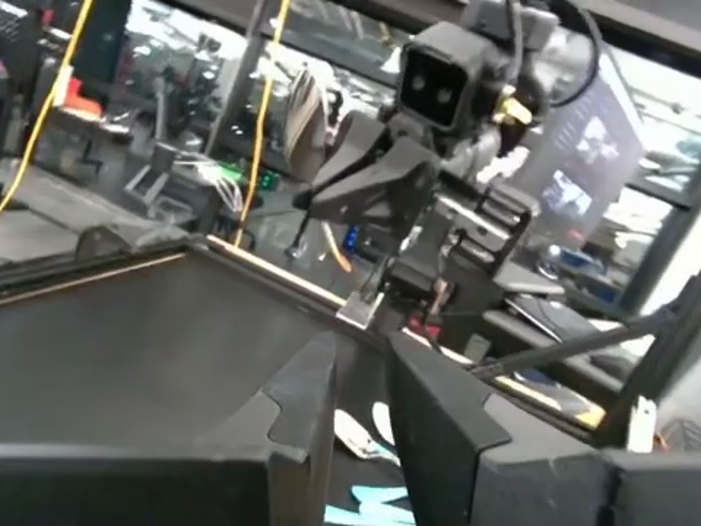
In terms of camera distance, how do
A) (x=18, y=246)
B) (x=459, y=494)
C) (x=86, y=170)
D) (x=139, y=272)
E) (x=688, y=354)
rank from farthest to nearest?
(x=86, y=170) > (x=18, y=246) > (x=688, y=354) > (x=139, y=272) > (x=459, y=494)

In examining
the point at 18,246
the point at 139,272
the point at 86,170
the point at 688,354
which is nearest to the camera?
the point at 139,272

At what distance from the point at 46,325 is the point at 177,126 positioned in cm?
313.0

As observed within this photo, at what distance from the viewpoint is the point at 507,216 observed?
0.296 meters

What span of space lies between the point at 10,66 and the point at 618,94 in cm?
246.3

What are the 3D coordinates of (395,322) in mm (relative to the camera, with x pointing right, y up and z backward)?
(68, -93, -748)

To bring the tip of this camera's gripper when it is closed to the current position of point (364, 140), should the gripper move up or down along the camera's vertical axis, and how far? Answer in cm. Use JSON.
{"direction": "up", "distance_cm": 9.3}

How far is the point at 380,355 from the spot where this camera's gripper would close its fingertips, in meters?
0.603

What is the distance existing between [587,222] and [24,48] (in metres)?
2.457

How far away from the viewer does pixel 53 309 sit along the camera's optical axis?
435mm

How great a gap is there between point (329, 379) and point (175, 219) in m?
3.369

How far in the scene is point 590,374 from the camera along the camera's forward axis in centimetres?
96.1

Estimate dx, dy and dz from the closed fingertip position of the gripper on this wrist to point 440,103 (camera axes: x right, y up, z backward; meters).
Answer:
(0.052, 0.117, -0.182)

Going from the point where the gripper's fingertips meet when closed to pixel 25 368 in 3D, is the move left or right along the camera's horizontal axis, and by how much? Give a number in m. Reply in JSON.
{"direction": "left", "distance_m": 0.253}

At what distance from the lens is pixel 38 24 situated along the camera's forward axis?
206.8cm

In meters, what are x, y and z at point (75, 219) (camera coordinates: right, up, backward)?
(-1.914, 0.299, -3.130)

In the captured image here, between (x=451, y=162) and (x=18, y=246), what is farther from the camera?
(x=18, y=246)

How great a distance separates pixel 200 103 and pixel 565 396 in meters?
3.300

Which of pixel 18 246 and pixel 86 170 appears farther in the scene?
pixel 86 170

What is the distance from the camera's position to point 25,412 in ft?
0.998

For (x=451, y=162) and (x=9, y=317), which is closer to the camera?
(x=451, y=162)

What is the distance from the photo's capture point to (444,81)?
0.283 m

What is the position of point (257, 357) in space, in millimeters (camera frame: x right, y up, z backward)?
(-107, -108, -532)

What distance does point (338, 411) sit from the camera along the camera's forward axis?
19.36 inches

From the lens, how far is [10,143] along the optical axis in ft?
9.829

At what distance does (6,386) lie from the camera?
0.318 meters

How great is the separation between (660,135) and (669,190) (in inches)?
15.94
